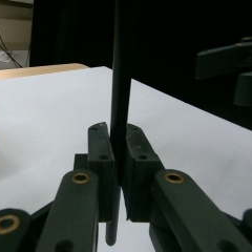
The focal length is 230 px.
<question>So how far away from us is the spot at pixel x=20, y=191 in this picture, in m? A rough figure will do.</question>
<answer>The spot at pixel x=20, y=191 sits about 0.21 m away.</answer>
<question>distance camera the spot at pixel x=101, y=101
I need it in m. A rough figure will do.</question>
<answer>Roughly 0.44 m.</answer>
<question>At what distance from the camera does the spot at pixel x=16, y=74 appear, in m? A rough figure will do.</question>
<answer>Around 0.49 m.</answer>
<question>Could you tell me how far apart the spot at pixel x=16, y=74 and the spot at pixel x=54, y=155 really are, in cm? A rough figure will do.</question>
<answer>About 32 cm.</answer>
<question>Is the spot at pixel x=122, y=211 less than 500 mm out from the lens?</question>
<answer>yes</answer>
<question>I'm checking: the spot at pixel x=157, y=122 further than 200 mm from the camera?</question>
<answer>yes</answer>
